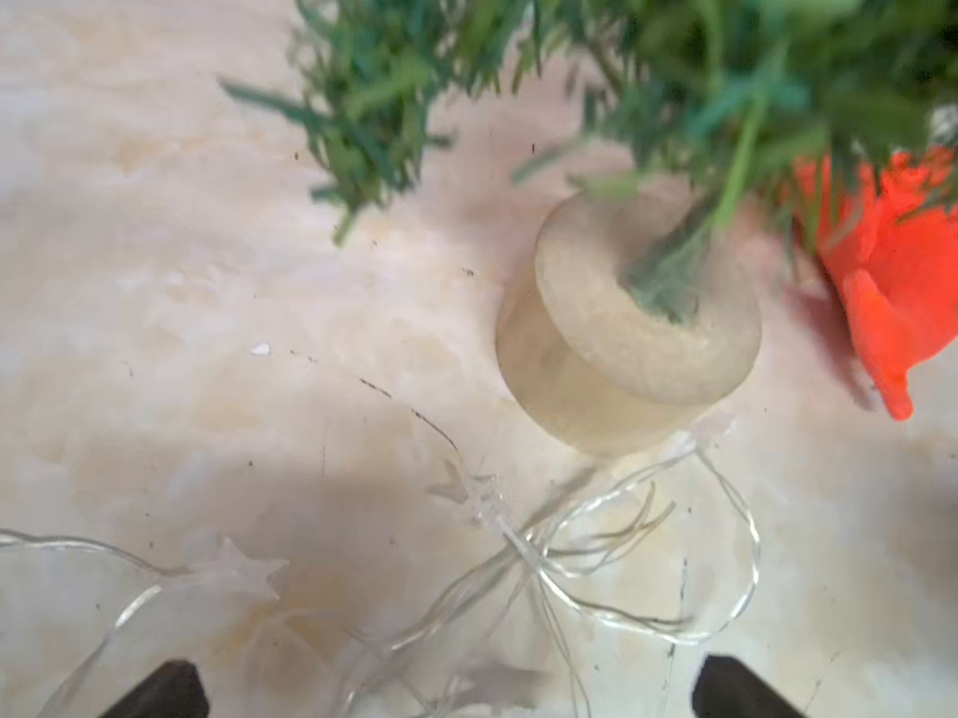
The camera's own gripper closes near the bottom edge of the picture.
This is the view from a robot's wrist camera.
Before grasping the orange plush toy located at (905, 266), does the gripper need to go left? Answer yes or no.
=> No
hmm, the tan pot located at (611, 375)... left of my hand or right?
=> Right
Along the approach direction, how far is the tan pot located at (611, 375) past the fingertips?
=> 100 millimetres
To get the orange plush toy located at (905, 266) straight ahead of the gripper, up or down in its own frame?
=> Up
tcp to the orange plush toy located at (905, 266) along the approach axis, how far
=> 189 millimetres
